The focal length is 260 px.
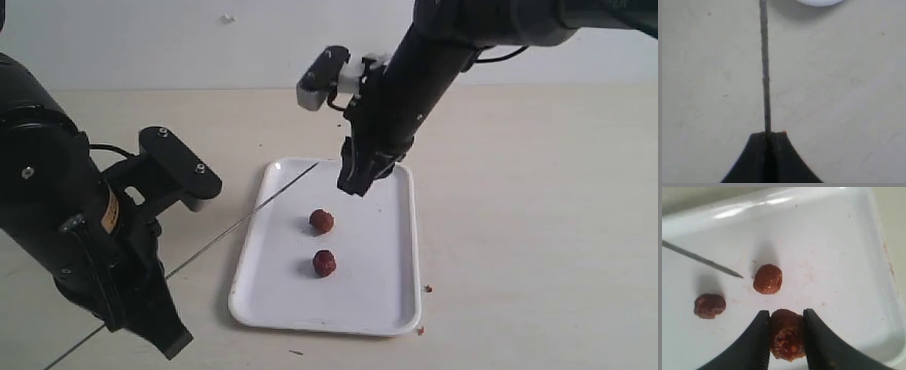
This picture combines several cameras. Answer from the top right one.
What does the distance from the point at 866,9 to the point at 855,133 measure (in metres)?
0.09

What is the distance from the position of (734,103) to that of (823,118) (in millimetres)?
71

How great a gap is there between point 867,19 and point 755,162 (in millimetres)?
139

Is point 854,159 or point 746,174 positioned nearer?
point 746,174

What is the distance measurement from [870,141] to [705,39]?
5.79 inches

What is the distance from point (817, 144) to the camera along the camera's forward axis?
8.32 inches

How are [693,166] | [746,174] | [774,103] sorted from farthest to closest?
[693,166] → [774,103] → [746,174]

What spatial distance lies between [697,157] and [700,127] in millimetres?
28

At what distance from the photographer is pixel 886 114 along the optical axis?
19.9 cm

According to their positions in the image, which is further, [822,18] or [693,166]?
[693,166]

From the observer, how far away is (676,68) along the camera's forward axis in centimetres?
21.4

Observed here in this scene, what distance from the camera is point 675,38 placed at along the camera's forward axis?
20.9 centimetres

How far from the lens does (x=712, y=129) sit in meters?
0.22

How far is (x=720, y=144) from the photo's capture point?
0.732 ft

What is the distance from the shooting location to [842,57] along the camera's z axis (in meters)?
0.20

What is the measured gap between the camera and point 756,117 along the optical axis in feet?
0.70

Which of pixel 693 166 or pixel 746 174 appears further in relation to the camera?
pixel 693 166

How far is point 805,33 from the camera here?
0.638ft

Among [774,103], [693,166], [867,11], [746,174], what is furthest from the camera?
[693,166]

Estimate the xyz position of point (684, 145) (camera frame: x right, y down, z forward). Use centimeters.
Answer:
(-8.7, 4.7, 22.8)

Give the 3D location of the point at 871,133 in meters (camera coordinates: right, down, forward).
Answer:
(0.064, 0.031, 0.204)

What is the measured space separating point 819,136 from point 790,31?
0.274 ft

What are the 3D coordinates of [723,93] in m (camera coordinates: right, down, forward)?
(-0.049, 0.002, 0.213)
